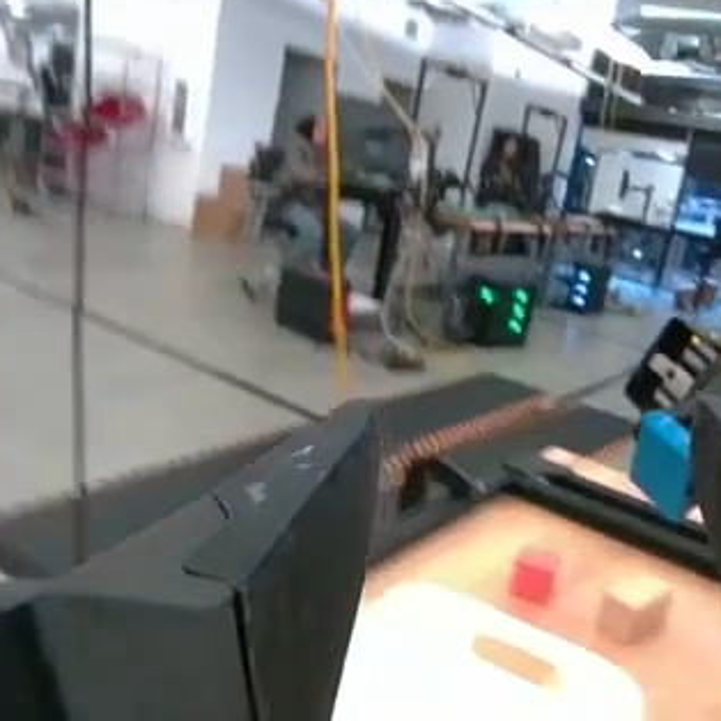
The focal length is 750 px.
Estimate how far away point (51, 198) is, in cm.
553.3
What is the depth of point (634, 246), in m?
5.345
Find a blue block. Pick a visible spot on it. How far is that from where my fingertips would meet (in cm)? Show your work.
Where the fingertips would meet: at (531, 444), depth ~ 11.0 cm
Blue block: at (669, 471), depth ~ 36.8 cm
Forward = object depth - fingertip depth = 36.8 - 11.0 = 25.8 cm
Right of the fingertips ~ 9.2 cm
Down from the fingertips ~ 5.9 cm
Distance = sqrt(forward**2 + right**2 + down**2) = sqrt(25.8**2 + 9.2**2 + 5.9**2) = 28.0 cm
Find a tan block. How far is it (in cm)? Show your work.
Location: (637, 595)
Edge pixels: (636, 577), (636, 641)
Apparent size = 641 - 577 = 64 px
Real size ~ 4.6 cm
Distance from the camera = focal length * real size / apparent size = 750 * 4.6 / 64 = 53.9 cm
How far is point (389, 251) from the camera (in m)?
4.492
